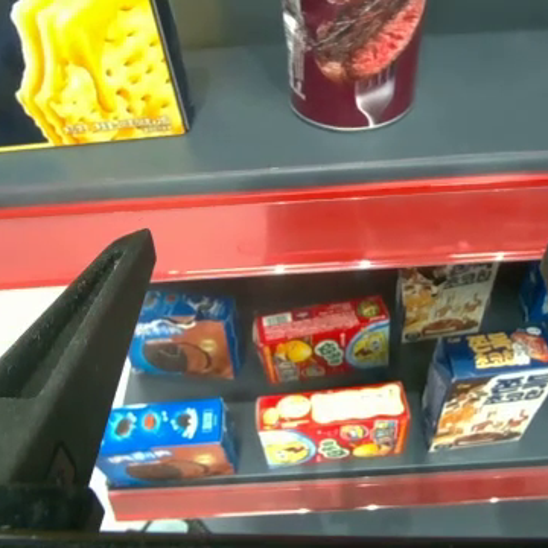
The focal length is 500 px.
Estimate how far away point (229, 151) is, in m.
0.24
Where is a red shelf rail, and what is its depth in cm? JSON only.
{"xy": [483, 218], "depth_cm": 22.9}
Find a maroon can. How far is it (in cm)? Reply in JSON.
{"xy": [350, 37], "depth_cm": 21.3}
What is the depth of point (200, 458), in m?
0.49
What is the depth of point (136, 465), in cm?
48.6
